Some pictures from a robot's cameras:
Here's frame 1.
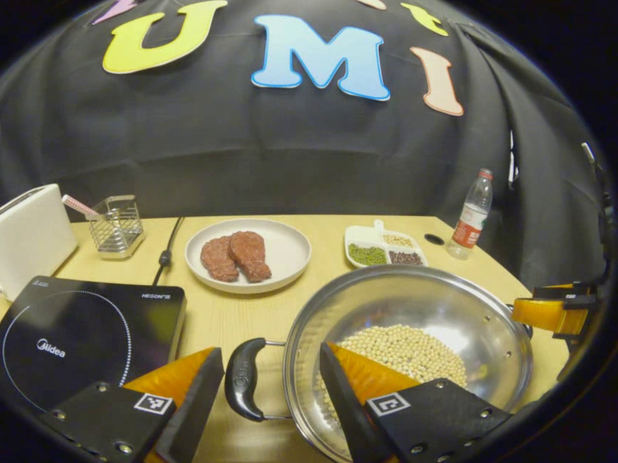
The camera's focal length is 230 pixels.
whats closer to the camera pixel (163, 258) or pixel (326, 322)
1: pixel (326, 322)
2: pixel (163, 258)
1
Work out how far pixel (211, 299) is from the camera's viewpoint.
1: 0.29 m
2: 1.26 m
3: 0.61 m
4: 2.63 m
1
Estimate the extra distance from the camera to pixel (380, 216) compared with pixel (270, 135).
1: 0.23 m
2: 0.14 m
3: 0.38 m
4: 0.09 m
2
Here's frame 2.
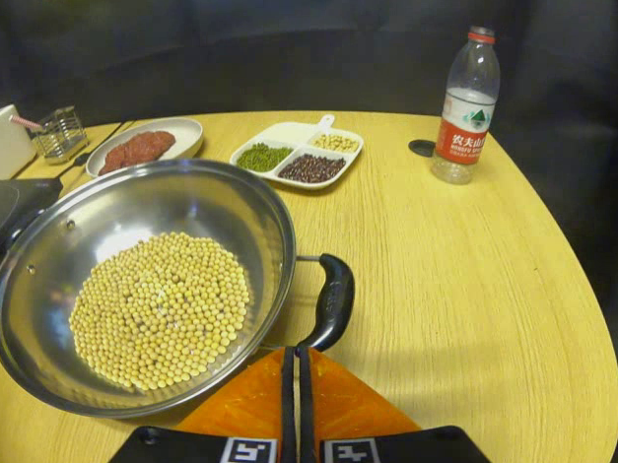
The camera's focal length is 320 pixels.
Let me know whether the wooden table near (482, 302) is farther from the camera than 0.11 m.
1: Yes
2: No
1
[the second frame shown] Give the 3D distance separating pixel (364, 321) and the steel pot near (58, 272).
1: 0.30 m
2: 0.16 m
1
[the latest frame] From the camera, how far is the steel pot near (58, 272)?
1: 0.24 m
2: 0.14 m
1
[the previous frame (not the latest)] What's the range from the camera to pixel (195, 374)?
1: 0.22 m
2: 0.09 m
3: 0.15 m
2
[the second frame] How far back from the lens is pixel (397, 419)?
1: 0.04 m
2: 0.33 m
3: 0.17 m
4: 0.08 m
4
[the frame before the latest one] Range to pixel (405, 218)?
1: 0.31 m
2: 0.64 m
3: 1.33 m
2
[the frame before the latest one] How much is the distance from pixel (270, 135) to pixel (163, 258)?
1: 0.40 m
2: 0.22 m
1
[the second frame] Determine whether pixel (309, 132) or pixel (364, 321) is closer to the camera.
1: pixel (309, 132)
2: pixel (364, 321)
2
